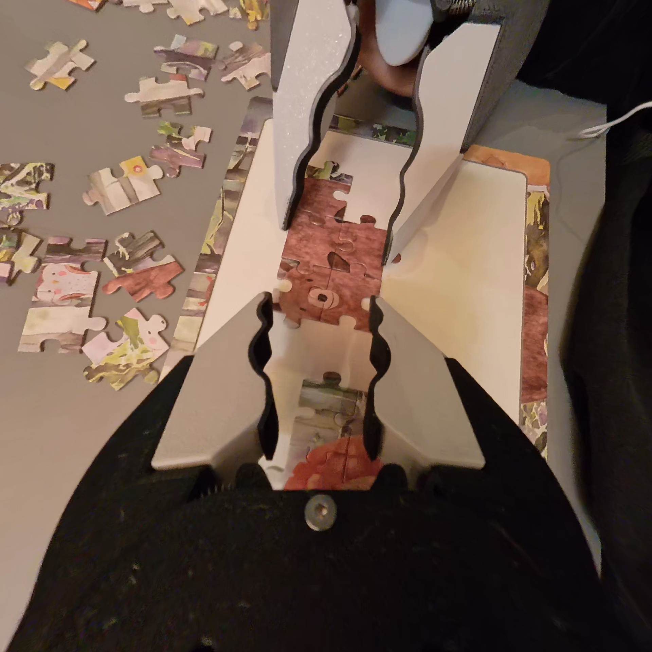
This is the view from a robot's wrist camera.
(1) What depth would a depth sensor at the camera report for the white puzzle board at (459,282), in m?
Solution: 0.171 m
(2) distance from camera to the joined border strip at (537,282), in m?
Solution: 0.175 m
(3) Based on this photo, what's the distance between point (477,341) and the white puzzle board at (459,282), in m?
Solution: 0.038 m
(4) What's the distance to point (396,129) from the camera position, in m?
Solution: 0.193 m
(5) What depth would a depth sensor at the camera report for point (396,86), in m?
Solution: 0.157 m
(6) Need depth of point (22,123) from the camera. Give it in m.
Solution: 0.174 m
(7) Point (307,76) — depth, in m?
Solution: 0.121 m
